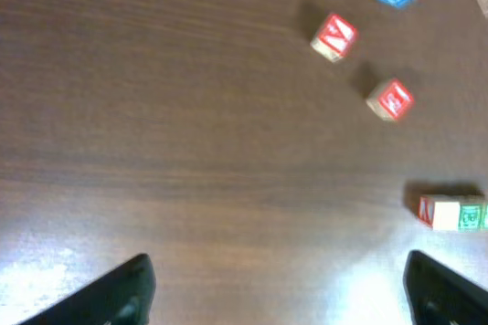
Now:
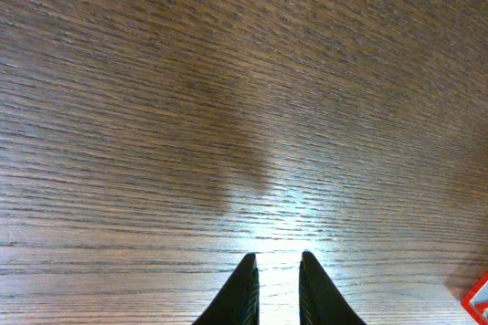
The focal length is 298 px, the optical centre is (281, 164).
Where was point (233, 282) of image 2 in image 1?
on the gripper
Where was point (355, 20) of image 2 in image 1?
[256, 98]
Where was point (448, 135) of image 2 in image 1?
[308, 125]
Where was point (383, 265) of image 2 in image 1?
[307, 186]
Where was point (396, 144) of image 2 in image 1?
[287, 131]
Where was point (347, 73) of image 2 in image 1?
[259, 112]
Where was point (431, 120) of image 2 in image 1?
[298, 121]
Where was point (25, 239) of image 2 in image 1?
[178, 176]
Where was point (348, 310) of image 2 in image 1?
on the gripper
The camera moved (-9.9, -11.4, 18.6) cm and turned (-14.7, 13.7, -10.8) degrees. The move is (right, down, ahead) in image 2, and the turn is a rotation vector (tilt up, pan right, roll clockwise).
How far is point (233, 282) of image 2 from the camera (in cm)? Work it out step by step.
Match in image 1: it moves with the camera, so can't triangulate
Depth by eye ≈ 7.3 cm
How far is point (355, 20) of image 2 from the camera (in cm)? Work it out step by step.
Match in image 1: (256, 98)
Lens distortion: small
Without the rotation = (256, 98) rotated by (14.7, -13.7, 10.8) degrees = (198, -6)
Parallax in x = 198 - 355 = -157 px
Pixels from centre = 198 - 281 = -83 px
Depth = (focal length * move right - pixels from centre * move ahead) / parallax = (298 * (-9.9) - (-83) * 18.6) / (-157) = (-2950.2 - (-1543.8)) / (-157) = -1406.4 / (-157) = 9.0 cm
